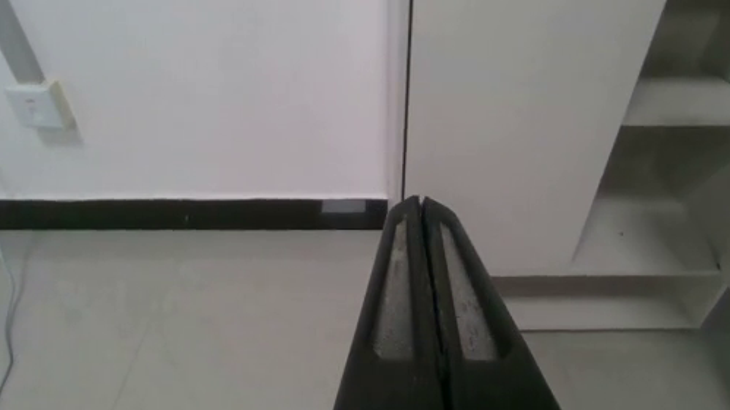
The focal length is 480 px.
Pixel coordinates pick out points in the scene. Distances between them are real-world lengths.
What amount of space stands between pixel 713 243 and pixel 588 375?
0.784ft

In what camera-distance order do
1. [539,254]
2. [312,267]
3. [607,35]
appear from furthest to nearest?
[312,267], [539,254], [607,35]

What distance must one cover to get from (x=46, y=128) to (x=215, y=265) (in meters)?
0.309

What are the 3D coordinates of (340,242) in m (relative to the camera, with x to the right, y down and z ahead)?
(-0.041, 0.062, 0.786)

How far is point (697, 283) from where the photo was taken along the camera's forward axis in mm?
649

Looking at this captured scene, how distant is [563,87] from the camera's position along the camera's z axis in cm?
44.9

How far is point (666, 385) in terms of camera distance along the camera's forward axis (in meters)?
0.611

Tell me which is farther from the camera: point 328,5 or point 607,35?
point 328,5

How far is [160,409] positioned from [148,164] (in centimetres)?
36.9

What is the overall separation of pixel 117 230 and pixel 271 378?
0.398 m

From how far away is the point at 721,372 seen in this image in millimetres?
624

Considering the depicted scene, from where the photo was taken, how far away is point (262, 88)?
68.9 centimetres

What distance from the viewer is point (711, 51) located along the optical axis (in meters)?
0.613

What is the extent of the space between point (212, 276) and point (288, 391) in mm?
239

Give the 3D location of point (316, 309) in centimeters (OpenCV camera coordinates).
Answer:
(-7.1, 15.4, 69.4)

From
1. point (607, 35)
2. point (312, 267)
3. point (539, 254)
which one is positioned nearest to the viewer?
point (607, 35)

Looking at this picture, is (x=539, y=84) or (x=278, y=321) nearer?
(x=539, y=84)

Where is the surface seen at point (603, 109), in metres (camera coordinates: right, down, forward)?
(0.232, -0.093, 0.461)

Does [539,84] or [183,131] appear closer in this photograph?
[539,84]

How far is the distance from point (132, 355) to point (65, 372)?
83mm

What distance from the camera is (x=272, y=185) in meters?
0.775

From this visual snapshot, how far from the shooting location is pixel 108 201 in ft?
2.564

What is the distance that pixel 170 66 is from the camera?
0.672m
